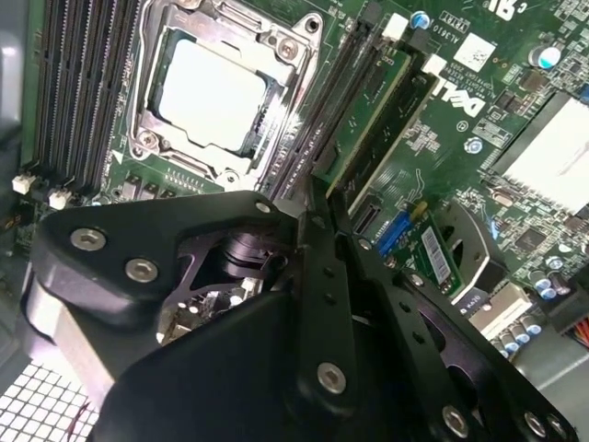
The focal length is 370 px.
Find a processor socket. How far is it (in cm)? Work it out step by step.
Location: (225, 74)
Endpoints: (134, 81), (299, 105)
Span in pixels = √((299 − 134)² + (105 − 81)²) = 167 px
Real span ≈ 7.8 cm
Distance from the camera = focal length × real span ÷ span in pixels = 370 × 7.8 ÷ 167 = 17.3 cm
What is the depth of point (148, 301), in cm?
6.7
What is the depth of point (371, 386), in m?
0.073
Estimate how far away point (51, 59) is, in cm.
17.1
